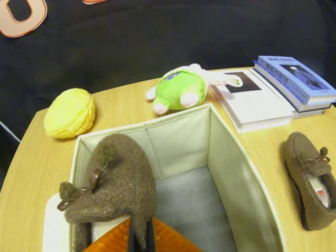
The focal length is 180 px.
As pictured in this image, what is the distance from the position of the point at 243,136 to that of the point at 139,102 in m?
0.306

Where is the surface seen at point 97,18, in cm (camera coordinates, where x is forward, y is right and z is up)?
(49.9, -22.6, 45.4)

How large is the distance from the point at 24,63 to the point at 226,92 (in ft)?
2.597

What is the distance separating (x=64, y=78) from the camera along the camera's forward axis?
0.653m

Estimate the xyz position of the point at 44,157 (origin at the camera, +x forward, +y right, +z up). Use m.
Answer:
(0.406, -0.337, -0.093)

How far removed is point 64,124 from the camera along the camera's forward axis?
1.280 feet

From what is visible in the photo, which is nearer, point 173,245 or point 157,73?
point 173,245

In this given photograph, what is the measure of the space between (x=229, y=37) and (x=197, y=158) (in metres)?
0.607

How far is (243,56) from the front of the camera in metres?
0.685

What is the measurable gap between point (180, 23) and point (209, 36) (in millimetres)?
126

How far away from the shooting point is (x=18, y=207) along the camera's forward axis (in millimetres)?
282

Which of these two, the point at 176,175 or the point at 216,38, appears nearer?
the point at 176,175

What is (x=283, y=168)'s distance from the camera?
0.308 m

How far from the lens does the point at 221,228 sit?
9.17 inches

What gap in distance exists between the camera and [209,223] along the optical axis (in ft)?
0.796

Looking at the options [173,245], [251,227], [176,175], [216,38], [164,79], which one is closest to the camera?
[173,245]

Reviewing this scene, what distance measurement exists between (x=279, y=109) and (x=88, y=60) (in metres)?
0.674

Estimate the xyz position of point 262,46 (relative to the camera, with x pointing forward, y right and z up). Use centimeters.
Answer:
(64.7, 43.1, 40.9)

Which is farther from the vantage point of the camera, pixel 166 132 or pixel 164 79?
pixel 164 79

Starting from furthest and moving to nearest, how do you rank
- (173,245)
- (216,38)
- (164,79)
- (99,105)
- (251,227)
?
(216,38) → (99,105) → (164,79) → (251,227) → (173,245)

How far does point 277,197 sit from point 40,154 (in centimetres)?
59.3

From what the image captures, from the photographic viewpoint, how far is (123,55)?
63.1cm

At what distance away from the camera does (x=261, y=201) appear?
13.5cm
